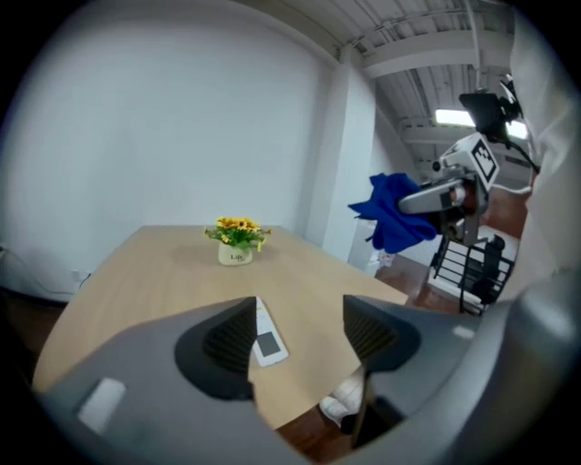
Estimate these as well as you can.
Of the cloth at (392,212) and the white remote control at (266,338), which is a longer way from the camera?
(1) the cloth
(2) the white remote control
2
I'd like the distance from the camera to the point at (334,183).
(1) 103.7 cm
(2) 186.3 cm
1
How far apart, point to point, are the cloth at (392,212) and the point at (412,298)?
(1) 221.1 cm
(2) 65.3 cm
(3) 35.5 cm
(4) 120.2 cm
1
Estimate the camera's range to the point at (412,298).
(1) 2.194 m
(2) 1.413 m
2
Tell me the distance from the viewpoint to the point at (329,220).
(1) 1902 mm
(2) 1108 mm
2
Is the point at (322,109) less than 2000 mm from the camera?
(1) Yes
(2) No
1
